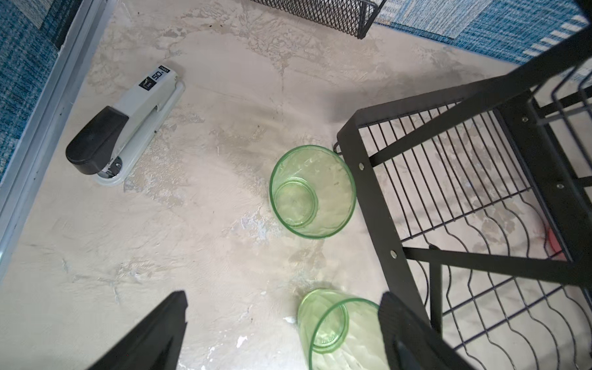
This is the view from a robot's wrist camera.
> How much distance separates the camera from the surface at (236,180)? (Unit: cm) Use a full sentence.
The distance from the camera to the surface at (236,180) is 28.3 cm.
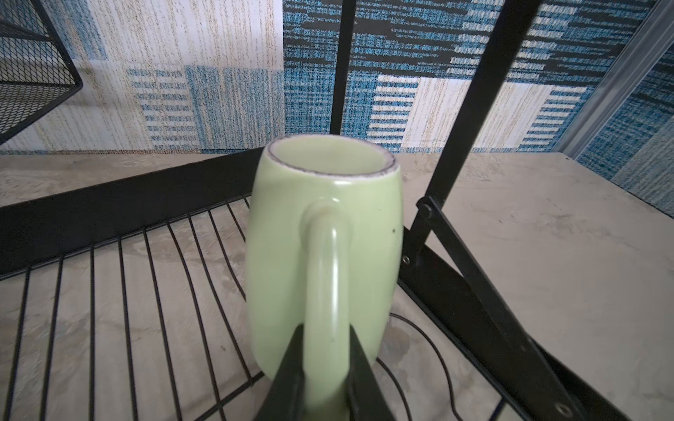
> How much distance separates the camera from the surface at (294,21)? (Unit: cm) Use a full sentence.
The distance from the camera to the surface at (294,21) is 29.8 cm.
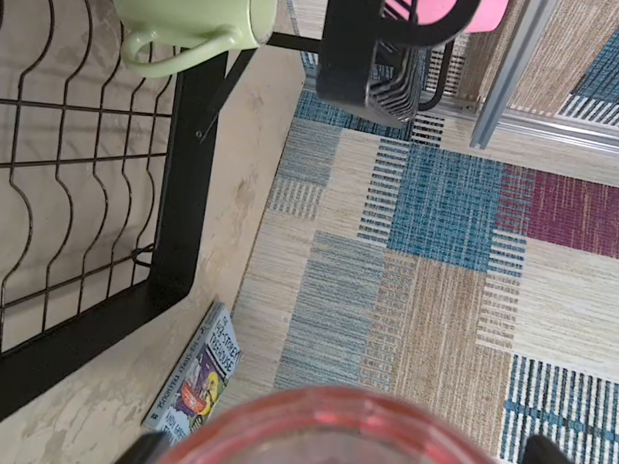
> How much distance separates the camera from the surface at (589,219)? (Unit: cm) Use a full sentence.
The distance from the camera to the surface at (589,219) is 79.8 cm.
